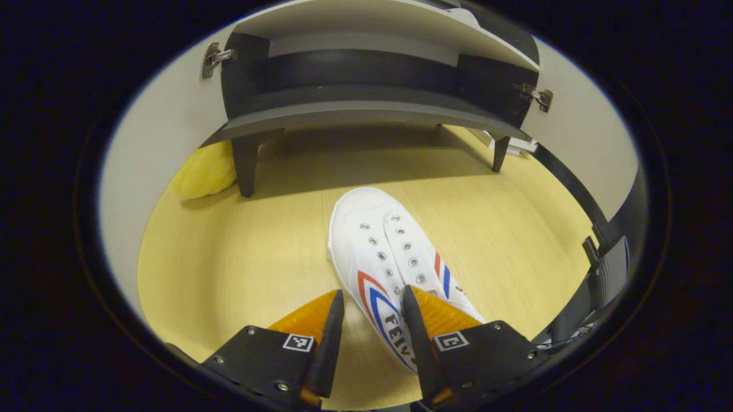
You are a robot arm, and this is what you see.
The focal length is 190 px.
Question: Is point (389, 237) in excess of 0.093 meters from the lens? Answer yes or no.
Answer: Yes

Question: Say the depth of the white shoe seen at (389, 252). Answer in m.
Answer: 0.157 meters

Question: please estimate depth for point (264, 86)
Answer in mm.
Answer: 259 millimeters

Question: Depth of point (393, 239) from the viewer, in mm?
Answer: 164 millimeters

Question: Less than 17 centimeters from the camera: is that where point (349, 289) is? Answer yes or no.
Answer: Yes

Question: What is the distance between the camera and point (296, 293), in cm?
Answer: 14.1 centimeters

